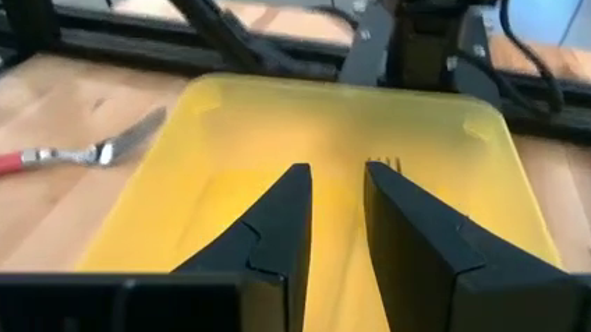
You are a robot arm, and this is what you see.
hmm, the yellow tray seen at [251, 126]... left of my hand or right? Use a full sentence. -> The yellow tray seen at [251, 126] lies to the gripper's left.
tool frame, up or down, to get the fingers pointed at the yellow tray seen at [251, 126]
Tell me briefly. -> You'd move down.
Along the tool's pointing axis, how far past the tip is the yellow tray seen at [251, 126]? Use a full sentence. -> The fingertips would come level with the yellow tray seen at [251, 126] after a forward move of 180 mm.
